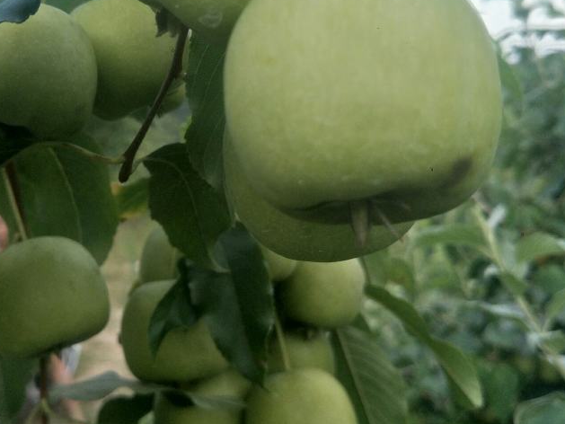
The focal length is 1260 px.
Operator: At what distance from the camera does the large green apple at 362,90 appear in centimeters? No need to be exact.
Robot: 31 centimetres.
